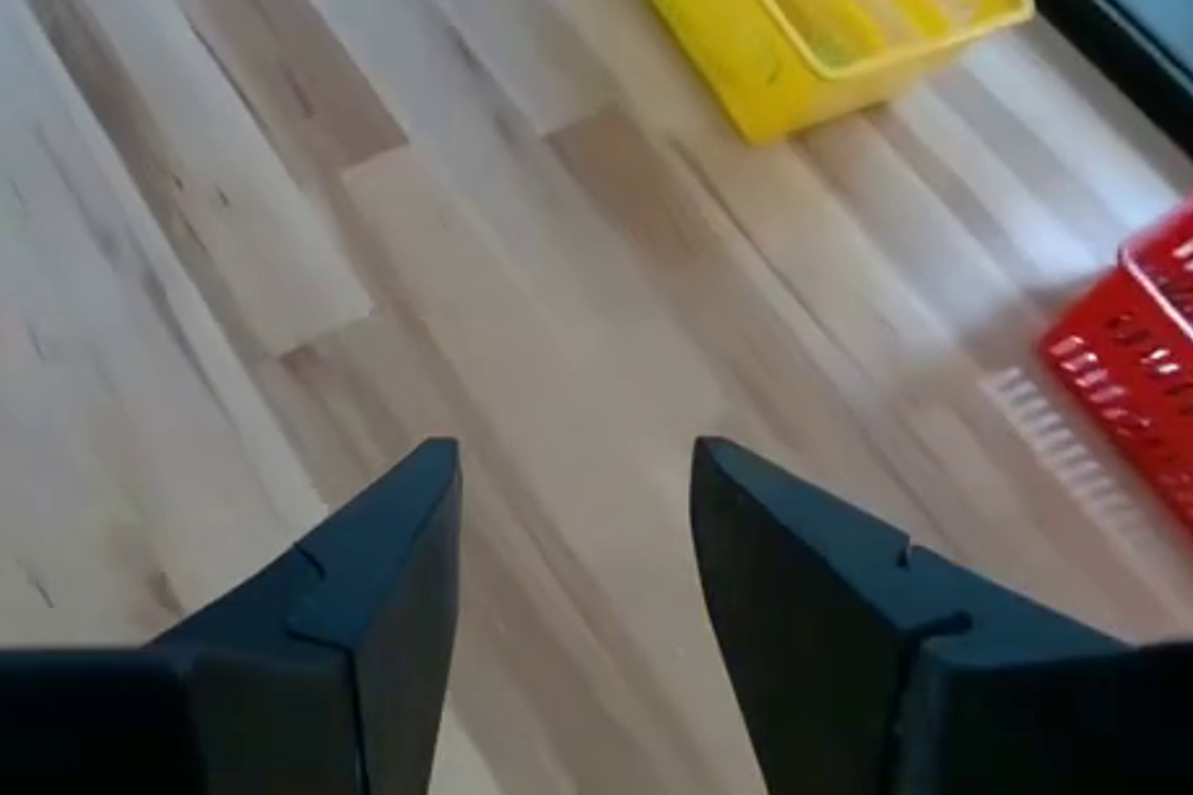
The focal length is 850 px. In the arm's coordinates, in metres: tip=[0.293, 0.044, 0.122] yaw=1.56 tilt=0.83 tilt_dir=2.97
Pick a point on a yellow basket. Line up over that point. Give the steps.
Yellow basket: pixel (703, 22)
Where the gripper would land: (464, 613)
Gap right in the image ≈ 0.083 m
Gap up in the image ≈ 0.214 m
Image right, in the arm's axes = (cos(yaw), sin(yaw)) = (cos(1.56), sin(1.56)) = (0.011, 1.000)
Image up, in the arm's axes = (-sin(yaw), cos(yaw)) = (-1.000, 0.011)
Move = gap right * image right + gap up * image up = 0.083 * (0.011, 1.000) + 0.214 * (-1.000, 0.011) = (-0.213, 0.085) m
Target = tip + move = (0.293, 0.044) + (-0.213, 0.085) = (0.080, 0.129) m
Distance to move = sqrt((-0.213)^2 + 0.085^2) = 0.229 m
Lined up to begin with (within 0.02 m)? 0.229 >= 0.02, so no
